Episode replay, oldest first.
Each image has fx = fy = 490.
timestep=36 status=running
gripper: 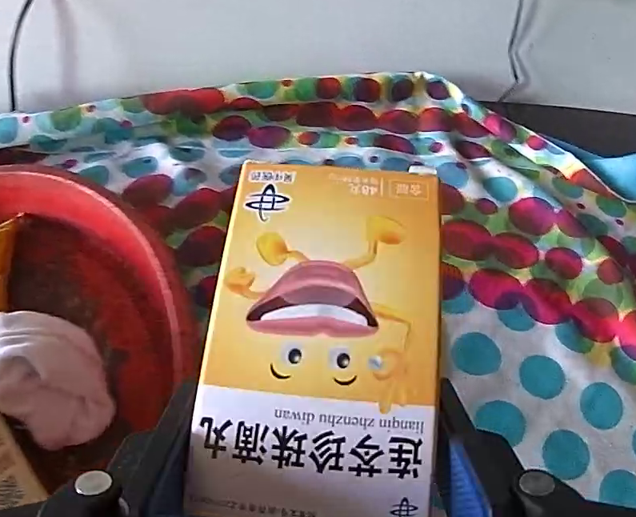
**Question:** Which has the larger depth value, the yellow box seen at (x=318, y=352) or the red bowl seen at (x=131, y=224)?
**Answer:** the red bowl

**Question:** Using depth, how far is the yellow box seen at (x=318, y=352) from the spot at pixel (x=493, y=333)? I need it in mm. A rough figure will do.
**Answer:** ~162 mm

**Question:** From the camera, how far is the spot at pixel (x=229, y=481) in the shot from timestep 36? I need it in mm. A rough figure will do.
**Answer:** ~89 mm

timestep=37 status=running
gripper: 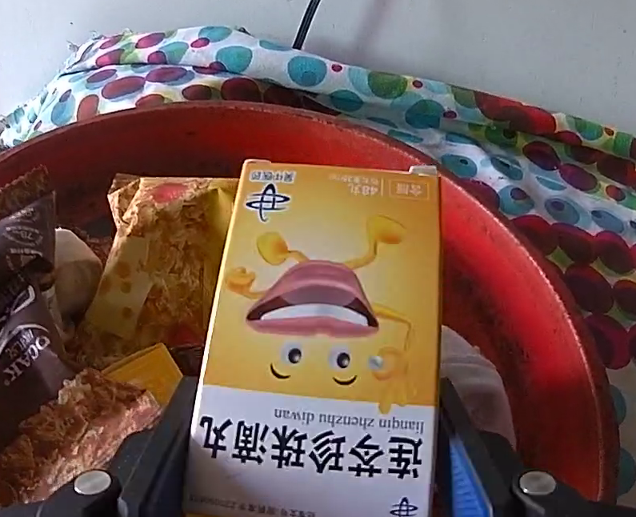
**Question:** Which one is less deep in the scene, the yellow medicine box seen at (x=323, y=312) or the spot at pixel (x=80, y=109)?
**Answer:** the yellow medicine box seen at (x=323, y=312)

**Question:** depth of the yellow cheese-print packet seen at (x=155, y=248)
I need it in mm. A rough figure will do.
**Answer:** ~182 mm

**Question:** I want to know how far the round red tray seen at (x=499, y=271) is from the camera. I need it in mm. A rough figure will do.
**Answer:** ~216 mm

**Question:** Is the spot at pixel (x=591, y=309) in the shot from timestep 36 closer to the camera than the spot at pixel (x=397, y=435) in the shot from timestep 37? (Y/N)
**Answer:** N

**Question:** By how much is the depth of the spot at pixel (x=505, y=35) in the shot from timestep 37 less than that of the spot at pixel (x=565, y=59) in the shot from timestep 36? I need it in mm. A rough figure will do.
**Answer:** 52 mm

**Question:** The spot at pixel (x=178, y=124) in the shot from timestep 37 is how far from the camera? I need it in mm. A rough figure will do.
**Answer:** ~260 mm

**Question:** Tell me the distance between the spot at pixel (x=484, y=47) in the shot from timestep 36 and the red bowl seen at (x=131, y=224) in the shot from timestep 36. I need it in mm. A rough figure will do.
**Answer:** ~307 mm

